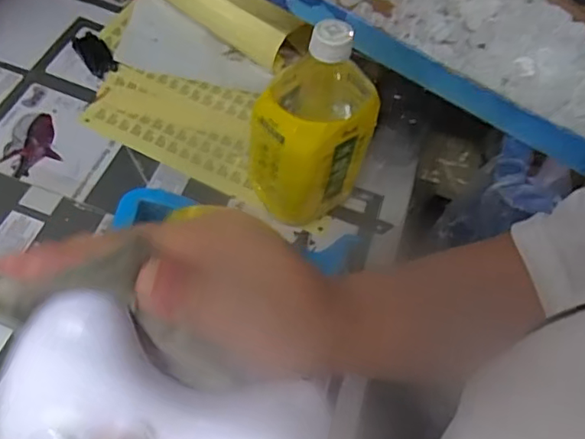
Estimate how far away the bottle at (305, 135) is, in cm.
48.5
